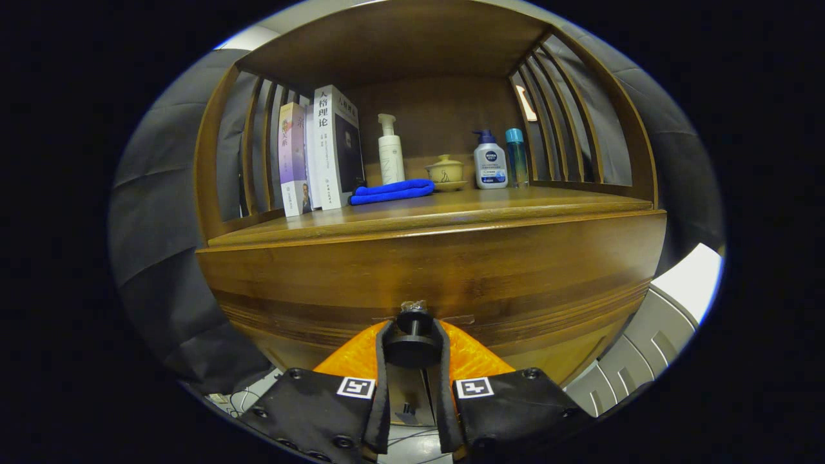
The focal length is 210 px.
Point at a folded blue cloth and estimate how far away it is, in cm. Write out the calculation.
Pixel: (392, 191)
Endpoints: (350, 197), (434, 185)
Apparent size = sqrt((434 - 350)^2 + (197 - 185)^2) = 85 px
True size: about 14.0 cm
Depth = focal length * true size / apparent size = 210 * 14.0 / 85 = 34.6 cm
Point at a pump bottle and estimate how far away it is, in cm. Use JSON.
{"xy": [390, 151], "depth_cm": 36.6}
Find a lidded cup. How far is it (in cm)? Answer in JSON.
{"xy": [445, 171], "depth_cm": 38.1}
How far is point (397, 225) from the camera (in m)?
0.146
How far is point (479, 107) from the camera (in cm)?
40.8
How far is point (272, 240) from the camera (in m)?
0.153
